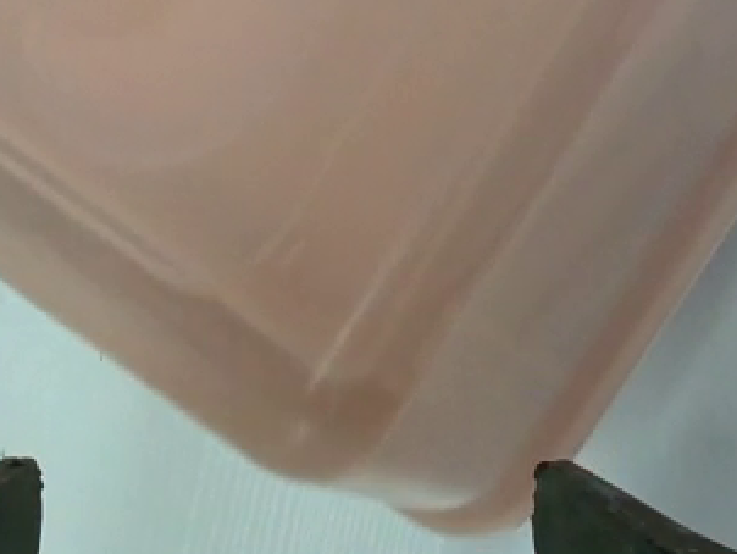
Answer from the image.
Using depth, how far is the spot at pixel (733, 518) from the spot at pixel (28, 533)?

9.8 inches.

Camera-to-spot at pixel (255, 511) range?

14.6 inches.

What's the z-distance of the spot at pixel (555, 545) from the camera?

5.4 inches.

